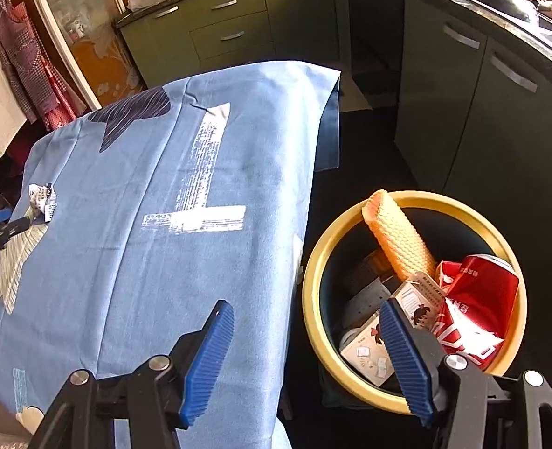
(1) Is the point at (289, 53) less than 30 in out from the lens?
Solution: no
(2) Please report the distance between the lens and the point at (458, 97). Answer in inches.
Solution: 22.4 in
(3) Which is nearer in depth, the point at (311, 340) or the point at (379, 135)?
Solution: the point at (311, 340)
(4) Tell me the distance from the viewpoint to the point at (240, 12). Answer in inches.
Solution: 52.4 in
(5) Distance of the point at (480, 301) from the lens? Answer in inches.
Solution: 8.2 in
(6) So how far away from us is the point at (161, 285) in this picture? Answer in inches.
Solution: 9.7 in
